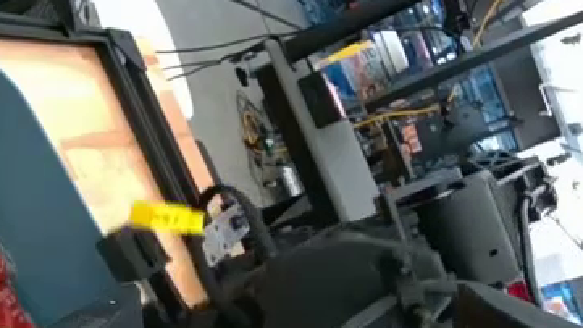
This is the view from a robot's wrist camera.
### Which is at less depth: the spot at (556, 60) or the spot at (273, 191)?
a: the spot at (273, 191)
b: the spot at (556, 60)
a

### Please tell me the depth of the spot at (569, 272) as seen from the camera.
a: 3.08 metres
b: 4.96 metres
b

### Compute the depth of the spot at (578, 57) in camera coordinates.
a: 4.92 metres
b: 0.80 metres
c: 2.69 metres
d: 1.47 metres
a

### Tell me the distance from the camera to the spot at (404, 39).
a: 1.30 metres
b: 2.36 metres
a

